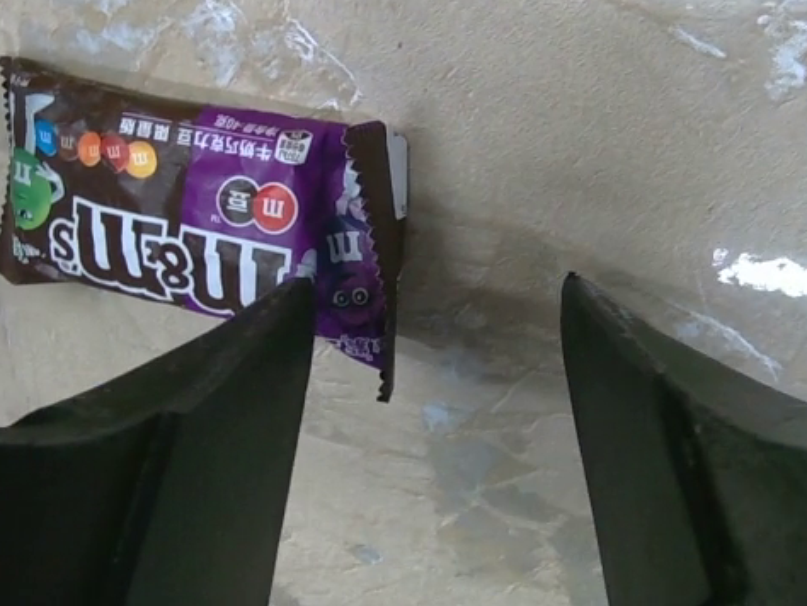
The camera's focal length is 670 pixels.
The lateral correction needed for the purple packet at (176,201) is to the left.
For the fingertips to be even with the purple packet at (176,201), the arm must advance 0.8 in.
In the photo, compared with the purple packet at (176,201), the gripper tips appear lower.
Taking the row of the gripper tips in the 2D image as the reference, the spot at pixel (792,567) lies below it.
